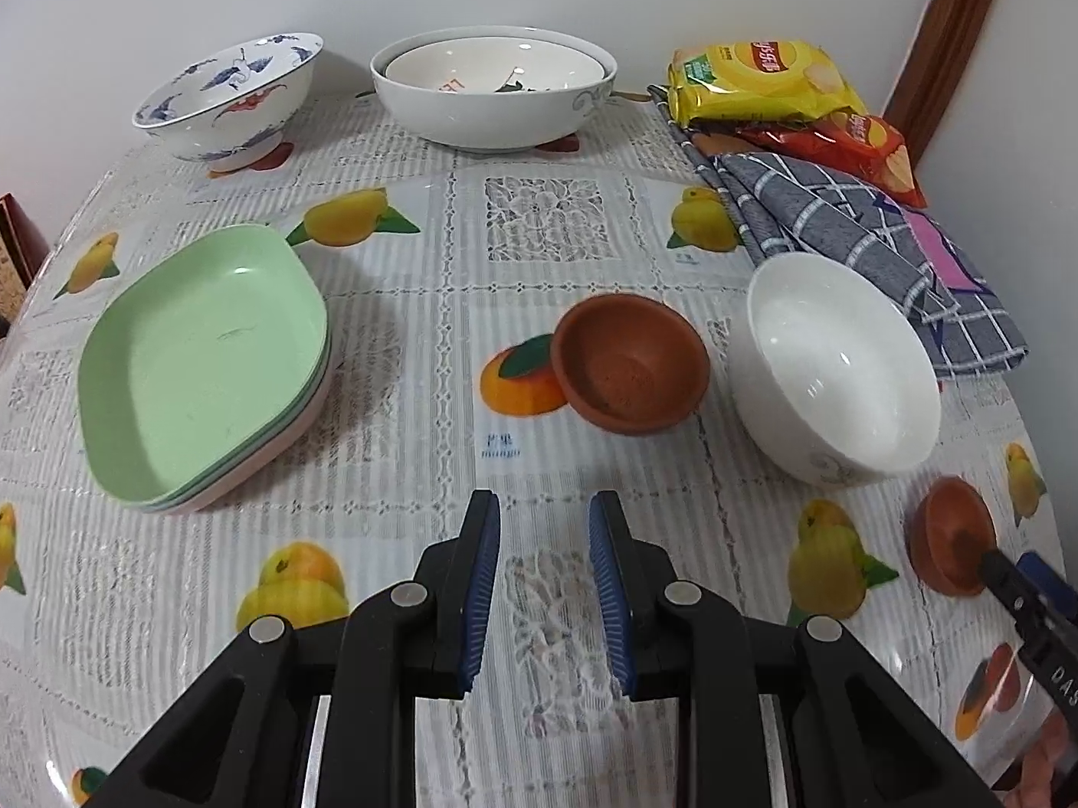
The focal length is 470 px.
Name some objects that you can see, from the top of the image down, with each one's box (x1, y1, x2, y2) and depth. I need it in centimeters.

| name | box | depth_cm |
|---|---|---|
| white bowl | [371, 26, 617, 152] | 37.4 |
| white bowl | [133, 33, 323, 172] | 23.7 |
| yellow chip bag | [668, 41, 867, 127] | 31.8 |
| gray checkered cloth | [649, 86, 1027, 378] | 26.1 |
| red chip bag | [733, 110, 927, 208] | 32.9 |
| green square plate | [78, 224, 328, 505] | 20.1 |
| white bowl | [727, 253, 941, 487] | 23.4 |
| brown clay bowl | [551, 293, 709, 435] | 22.6 |

